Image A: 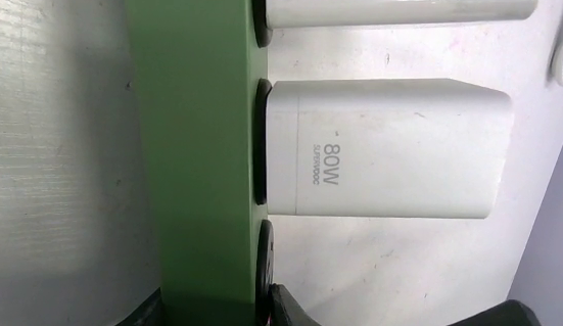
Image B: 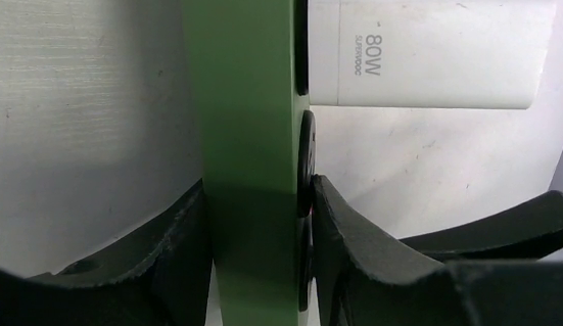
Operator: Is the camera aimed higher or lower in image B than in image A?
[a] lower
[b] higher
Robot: a
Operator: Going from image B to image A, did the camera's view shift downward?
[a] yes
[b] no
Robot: b
